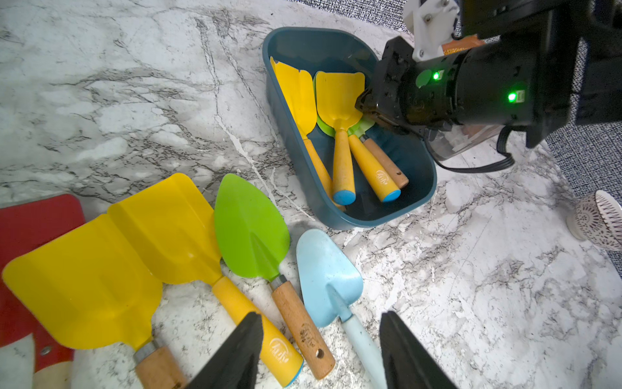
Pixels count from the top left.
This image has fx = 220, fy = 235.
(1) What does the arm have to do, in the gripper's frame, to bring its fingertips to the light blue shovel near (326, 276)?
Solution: right 1.0 centimetres, then down 9.0 centimetres, then forward 11.3 centimetres
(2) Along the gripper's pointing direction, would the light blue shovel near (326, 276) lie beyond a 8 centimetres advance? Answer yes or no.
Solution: yes
